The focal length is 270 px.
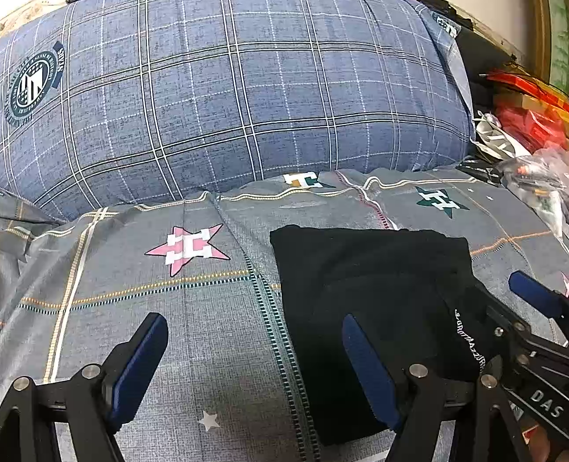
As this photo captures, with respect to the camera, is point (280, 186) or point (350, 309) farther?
point (280, 186)

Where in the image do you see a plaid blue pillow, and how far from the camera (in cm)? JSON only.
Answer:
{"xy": [223, 94], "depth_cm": 41.2}

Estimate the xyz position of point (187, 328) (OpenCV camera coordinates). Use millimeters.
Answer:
(-88, 89, 224)

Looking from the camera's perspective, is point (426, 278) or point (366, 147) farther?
point (366, 147)

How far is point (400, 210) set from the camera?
14.98 inches

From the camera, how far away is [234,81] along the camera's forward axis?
1.349ft

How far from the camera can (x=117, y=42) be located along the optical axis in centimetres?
32.0

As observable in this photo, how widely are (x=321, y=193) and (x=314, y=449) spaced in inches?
14.19

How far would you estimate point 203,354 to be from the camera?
205 mm

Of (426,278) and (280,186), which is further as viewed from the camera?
(280,186)

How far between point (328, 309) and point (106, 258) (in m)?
0.281

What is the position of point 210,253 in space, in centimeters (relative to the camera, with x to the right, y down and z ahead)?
(-8.6, 2.6, 30.6)

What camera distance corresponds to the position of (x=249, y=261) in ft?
0.966

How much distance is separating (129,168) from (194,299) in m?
0.288

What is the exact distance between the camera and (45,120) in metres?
0.311

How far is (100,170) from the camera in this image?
37.9 cm

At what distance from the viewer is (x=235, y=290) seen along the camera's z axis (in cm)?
26.1

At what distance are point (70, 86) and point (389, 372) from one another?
1.834 feet
